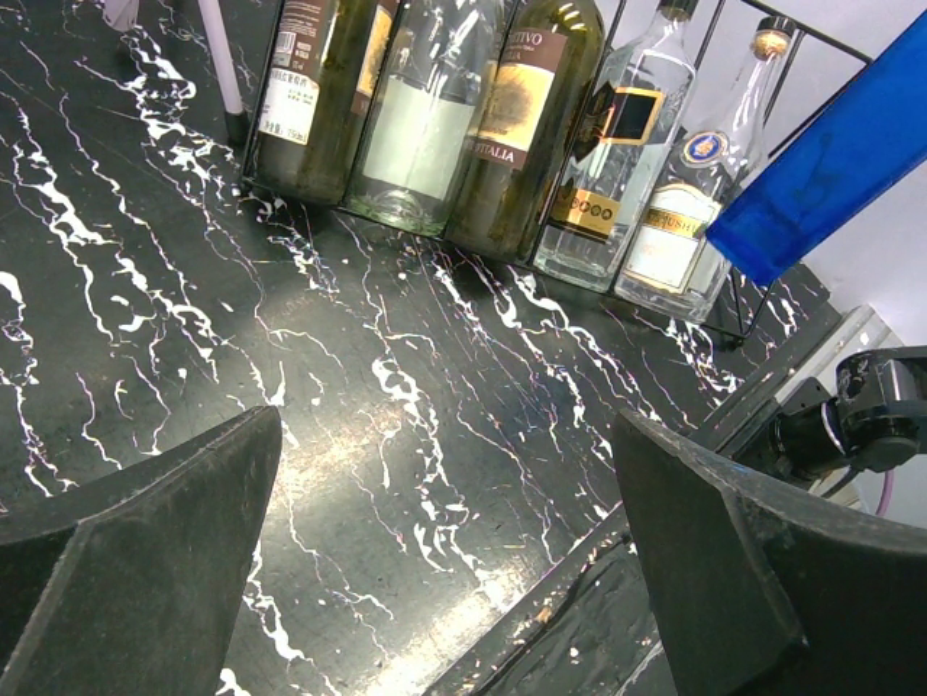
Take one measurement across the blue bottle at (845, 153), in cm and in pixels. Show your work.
Physical span: about 5.9 cm
Endpoints: (814, 122), (883, 192)
Span in pixels = sqrt((883 - 814)^2 + (192 - 122)^2) = 98 px
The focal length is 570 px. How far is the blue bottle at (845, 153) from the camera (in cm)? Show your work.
Distance = focal length * physical span / span in pixels = 570 * 5.9 / 98 = 34.3 cm
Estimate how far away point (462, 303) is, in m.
0.491
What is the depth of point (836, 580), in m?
0.064
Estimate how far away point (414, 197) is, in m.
0.470
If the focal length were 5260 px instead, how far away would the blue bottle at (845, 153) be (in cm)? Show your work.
Distance = focal length * physical span / span in pixels = 5260 * 5.9 / 98 = 316.7 cm
